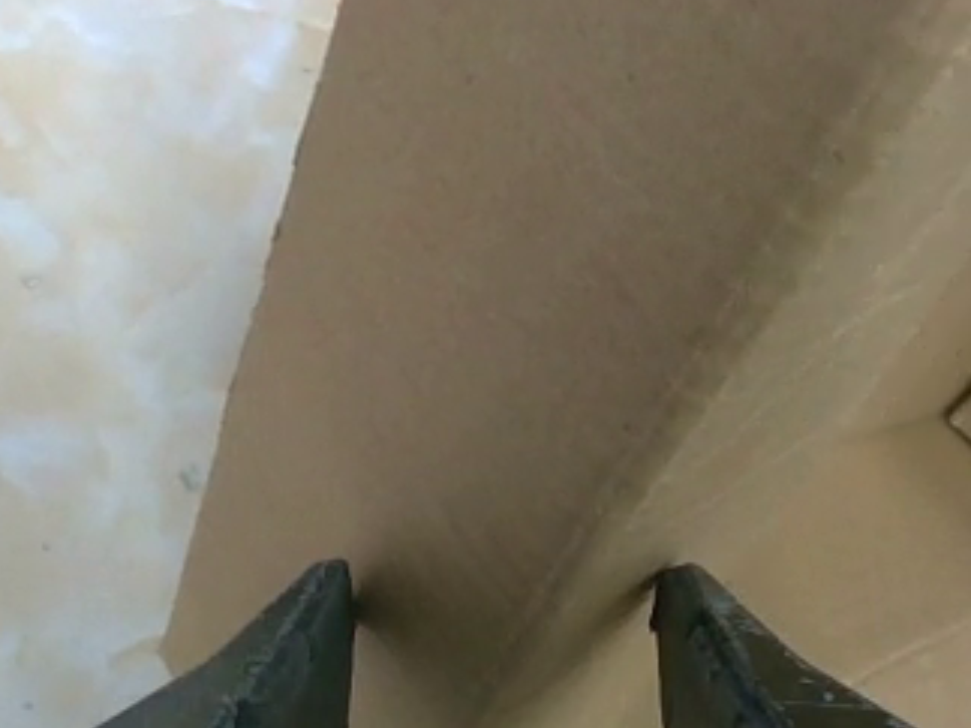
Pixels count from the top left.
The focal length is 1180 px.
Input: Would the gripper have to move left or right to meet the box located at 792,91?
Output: right
